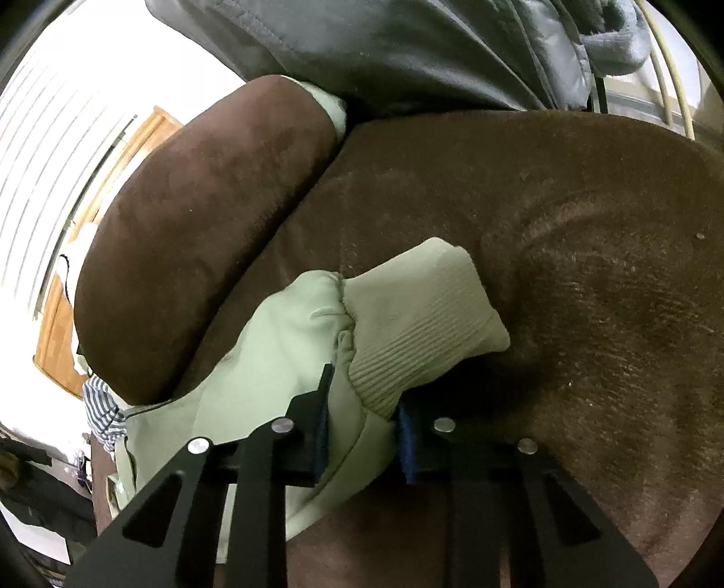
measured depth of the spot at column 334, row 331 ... 11.2 centimetres
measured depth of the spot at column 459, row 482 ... 5.3 centimetres
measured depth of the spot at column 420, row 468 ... 6.3 centimetres
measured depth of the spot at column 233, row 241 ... 24.4 centimetres
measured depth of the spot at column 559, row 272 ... 9.5 centimetres
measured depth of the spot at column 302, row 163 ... 25.5 centimetres
